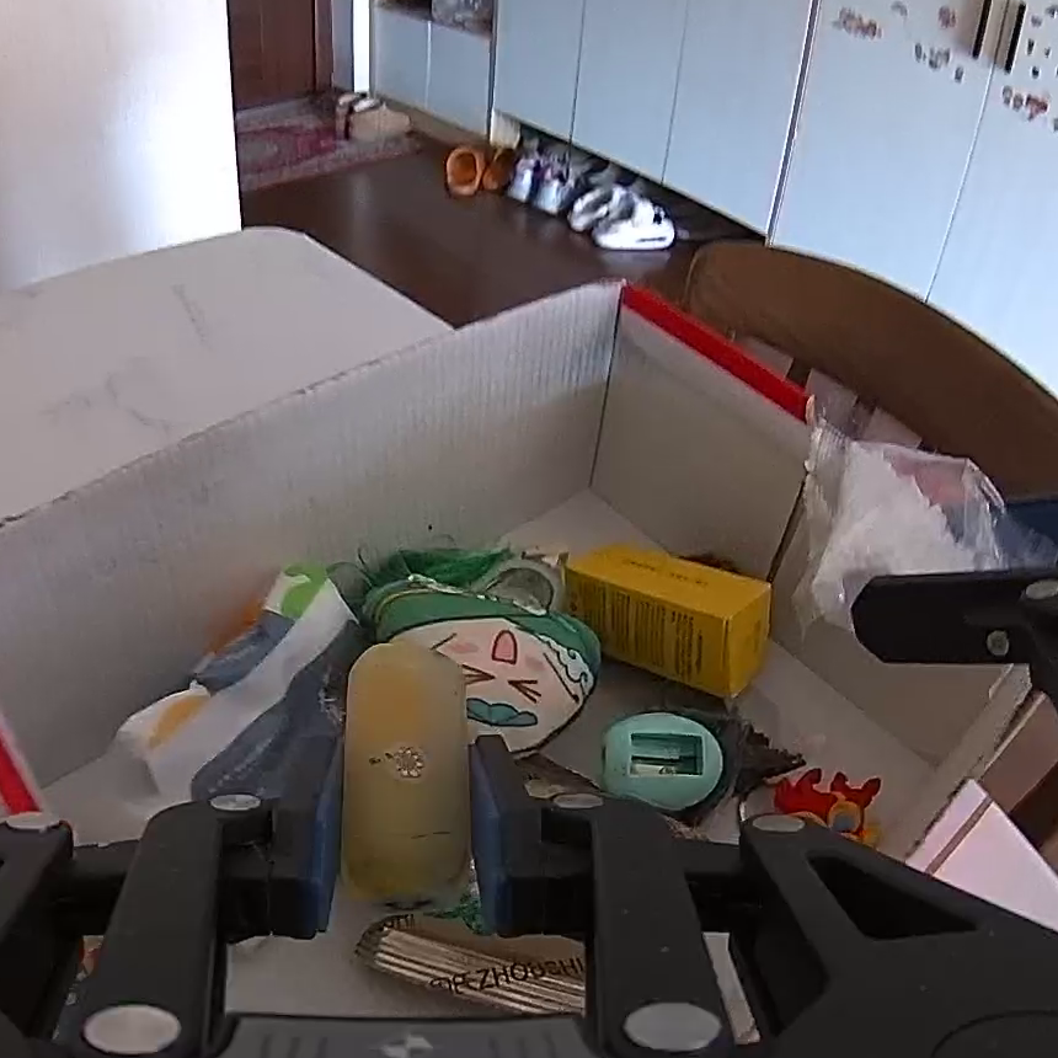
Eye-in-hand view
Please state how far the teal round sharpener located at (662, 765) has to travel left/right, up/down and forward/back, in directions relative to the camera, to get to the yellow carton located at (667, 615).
0.8 centimetres to the right, 4.5 centimetres up, 2.8 centimetres forward
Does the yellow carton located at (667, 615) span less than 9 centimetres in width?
Yep
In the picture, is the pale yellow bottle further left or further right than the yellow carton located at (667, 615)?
Left
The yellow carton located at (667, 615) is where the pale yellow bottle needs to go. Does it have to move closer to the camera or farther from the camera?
Farther
